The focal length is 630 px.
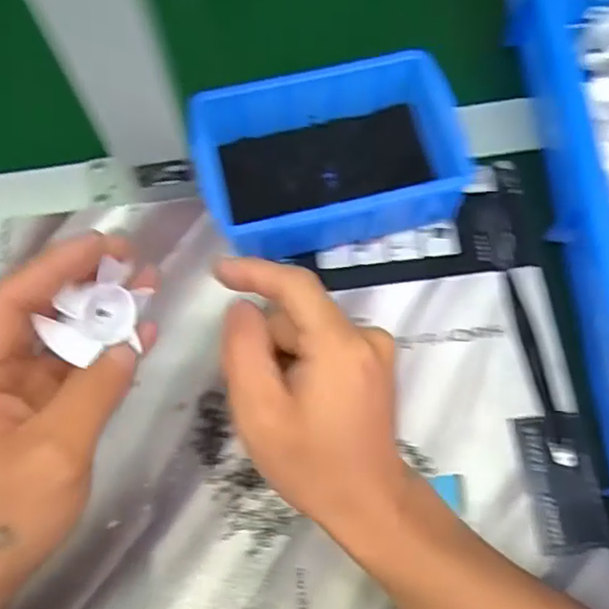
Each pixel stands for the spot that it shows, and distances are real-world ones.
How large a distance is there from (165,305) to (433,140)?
0.185m

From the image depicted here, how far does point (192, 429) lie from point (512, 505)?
177 mm

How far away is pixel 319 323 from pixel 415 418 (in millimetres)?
129

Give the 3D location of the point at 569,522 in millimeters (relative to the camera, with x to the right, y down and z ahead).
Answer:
(140, 115, 325)

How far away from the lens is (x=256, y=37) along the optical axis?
0.852 metres

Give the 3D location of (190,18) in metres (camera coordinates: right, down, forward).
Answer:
(-0.142, -0.357, 0.808)

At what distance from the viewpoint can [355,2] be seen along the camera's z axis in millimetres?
864

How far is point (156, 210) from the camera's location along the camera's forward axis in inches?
15.96

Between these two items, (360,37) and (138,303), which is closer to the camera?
(138,303)

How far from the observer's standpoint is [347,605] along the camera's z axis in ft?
1.036

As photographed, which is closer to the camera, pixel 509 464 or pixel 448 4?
pixel 509 464

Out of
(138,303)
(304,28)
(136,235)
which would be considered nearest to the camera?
(138,303)

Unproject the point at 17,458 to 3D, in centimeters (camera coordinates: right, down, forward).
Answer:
(-10.1, 5.4, 22.4)

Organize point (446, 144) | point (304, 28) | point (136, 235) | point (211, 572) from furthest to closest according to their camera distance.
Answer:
point (304, 28), point (136, 235), point (446, 144), point (211, 572)

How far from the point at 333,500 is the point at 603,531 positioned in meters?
0.162

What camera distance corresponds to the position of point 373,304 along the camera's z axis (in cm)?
37.4

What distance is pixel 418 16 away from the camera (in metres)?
0.882

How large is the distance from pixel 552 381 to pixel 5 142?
1774 millimetres

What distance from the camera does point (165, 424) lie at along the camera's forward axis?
1.156 ft

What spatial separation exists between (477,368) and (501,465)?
0.056 metres

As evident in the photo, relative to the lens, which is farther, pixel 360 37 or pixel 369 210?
pixel 360 37

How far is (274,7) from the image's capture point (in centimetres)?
84.1

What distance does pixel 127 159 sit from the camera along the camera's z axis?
1.190 ft
